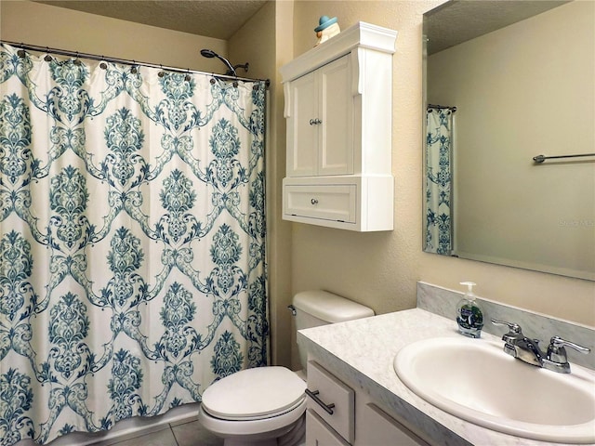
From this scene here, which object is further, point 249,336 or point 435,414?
point 249,336

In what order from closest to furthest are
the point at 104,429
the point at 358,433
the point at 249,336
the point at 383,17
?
the point at 358,433, the point at 383,17, the point at 104,429, the point at 249,336

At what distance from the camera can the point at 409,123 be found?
1487 millimetres

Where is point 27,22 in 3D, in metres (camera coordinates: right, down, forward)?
(-1.59, -1.18, 2.31)

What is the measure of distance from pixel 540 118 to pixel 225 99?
1.52 m

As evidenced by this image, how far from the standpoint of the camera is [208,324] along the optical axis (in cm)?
211

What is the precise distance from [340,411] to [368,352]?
0.16 m

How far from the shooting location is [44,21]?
2.35 m

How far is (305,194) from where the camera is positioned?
1.81m

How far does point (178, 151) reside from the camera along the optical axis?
2.00 meters

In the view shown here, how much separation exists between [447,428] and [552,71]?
37.0 inches

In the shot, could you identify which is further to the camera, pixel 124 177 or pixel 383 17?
pixel 124 177

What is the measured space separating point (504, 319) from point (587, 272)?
258 mm

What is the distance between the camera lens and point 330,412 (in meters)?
1.04

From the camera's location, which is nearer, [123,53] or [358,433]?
[358,433]

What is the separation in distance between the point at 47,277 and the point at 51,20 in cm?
163

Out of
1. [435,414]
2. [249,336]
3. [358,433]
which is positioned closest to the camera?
[435,414]

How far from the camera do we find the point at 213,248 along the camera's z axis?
6.90ft

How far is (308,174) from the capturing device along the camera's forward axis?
1773mm

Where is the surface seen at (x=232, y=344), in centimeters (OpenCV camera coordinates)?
(-36, 67, 218)

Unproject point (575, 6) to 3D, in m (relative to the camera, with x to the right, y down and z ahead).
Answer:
(0.71, -0.55, 1.00)

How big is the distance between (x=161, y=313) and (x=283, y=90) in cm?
138

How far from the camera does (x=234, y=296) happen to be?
85.7 inches
